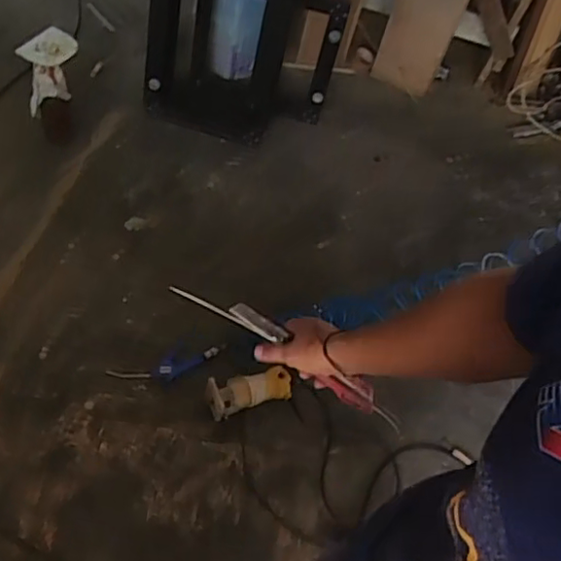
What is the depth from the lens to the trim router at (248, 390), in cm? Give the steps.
Opposite edges: (207, 401), (291, 375)
Real size across the line of sight ≈ 20.8 cm
Apparent size = √((291 − 207)² + (401 − 375)²) = 88 px
Focal length ≈ 610 px
Depth = focal length × real size / apparent size = 610 × 20.8 / 88 = 144.2 cm
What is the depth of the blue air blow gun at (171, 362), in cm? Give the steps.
Opposite edges: (107, 374), (224, 347)
Real size across the line of sight ≈ 29.6 cm
Apparent size = √((224 − 107)² + (374 − 347)²) = 120 px
Depth = focal length × real size / apparent size = 610 × 29.6 / 120 = 150.5 cm
